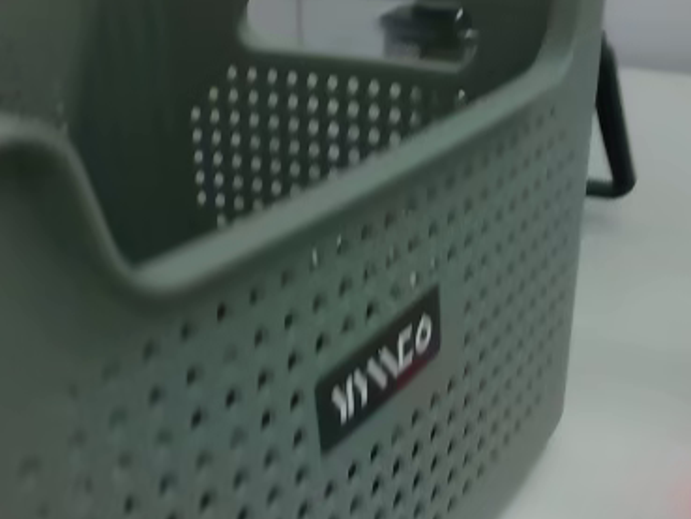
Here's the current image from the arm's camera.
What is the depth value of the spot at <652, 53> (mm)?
991 mm.
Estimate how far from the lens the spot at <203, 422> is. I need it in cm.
23.1 cm.
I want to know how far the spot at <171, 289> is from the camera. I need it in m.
0.203 m.
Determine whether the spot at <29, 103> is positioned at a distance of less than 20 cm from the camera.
No.
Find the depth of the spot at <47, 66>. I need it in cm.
49.5 cm.
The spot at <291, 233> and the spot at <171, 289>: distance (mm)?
34 mm.
